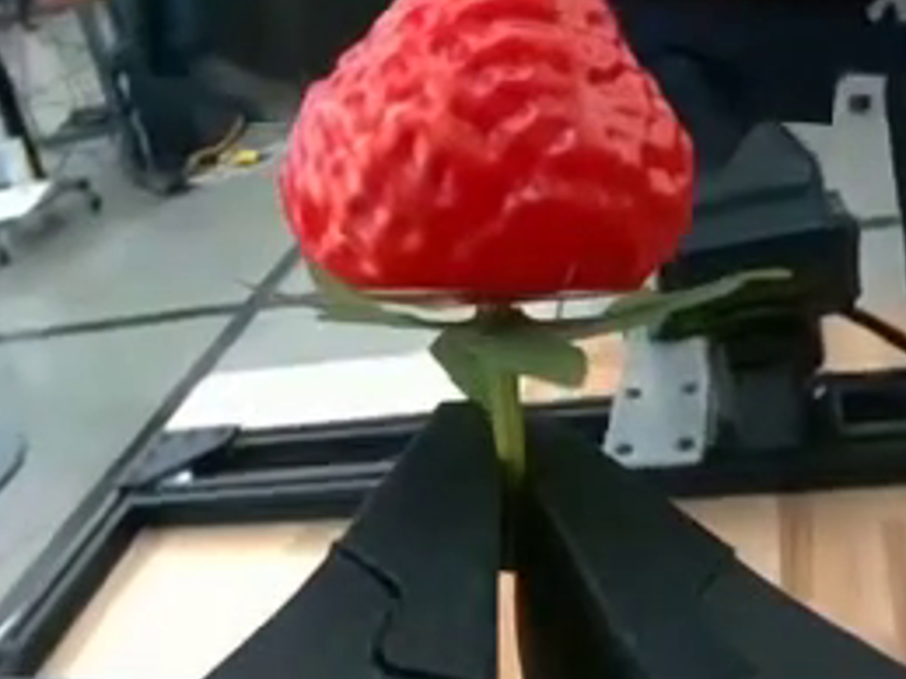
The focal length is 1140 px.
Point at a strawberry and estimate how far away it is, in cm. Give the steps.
Location: (487, 103)
Endpoints: (393, 289), (614, 18)
Size in the image = sqrt((614 - 393)^2 + (289 - 18)^2) = 350 px
Actual size ≈ 2.8 cm
Distance = focal length * actual size / size in the image = 1140 * 2.8 / 350 = 9.1 cm
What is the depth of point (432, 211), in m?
0.09
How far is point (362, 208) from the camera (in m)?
0.09
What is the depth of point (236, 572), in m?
0.60
